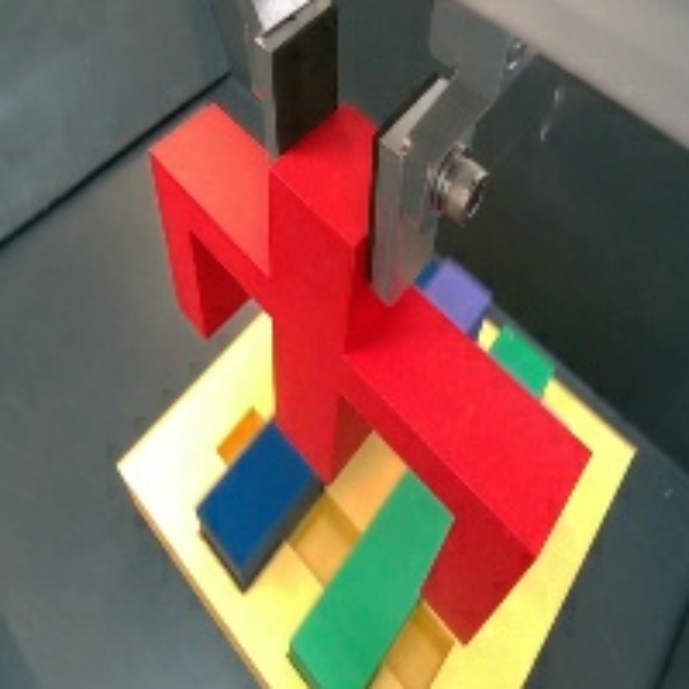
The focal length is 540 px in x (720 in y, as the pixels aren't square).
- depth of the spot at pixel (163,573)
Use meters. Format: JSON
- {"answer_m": 0.348}
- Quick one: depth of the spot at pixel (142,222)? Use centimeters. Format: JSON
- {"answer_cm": 47.6}
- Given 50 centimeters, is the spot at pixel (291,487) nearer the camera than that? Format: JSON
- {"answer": true}
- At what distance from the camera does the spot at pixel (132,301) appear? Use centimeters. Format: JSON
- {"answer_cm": 43.8}
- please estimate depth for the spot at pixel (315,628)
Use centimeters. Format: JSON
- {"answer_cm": 26.5}
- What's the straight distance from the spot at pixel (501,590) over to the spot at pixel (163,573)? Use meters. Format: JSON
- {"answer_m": 0.262}
